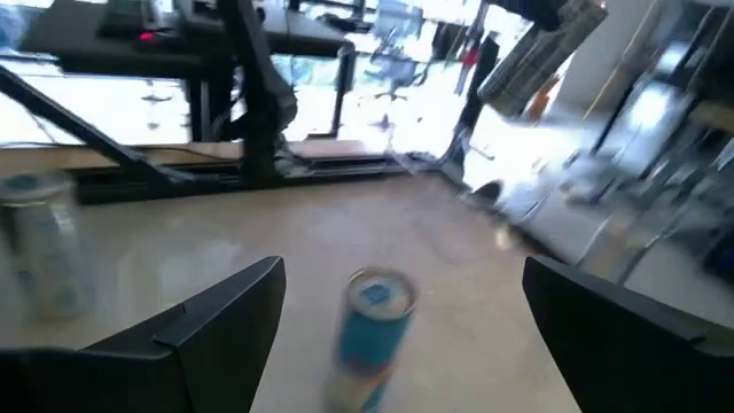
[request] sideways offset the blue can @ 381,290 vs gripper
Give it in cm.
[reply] left 0.5 cm
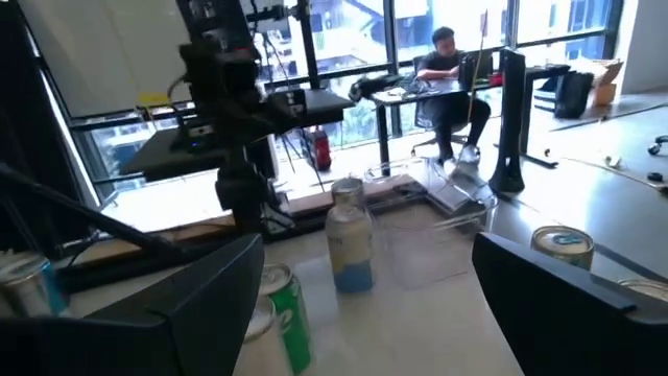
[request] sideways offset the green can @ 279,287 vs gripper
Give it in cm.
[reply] left 7.2 cm
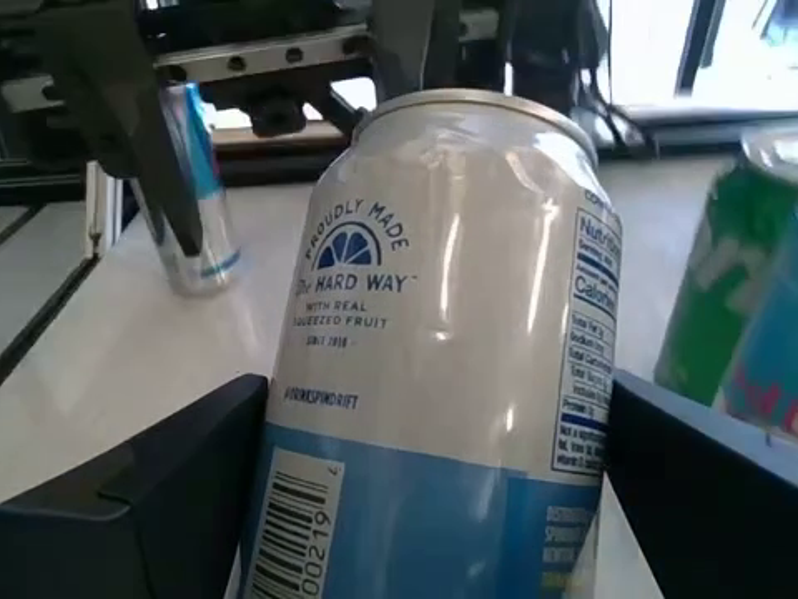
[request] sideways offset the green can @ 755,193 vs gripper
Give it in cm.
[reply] right 11.7 cm
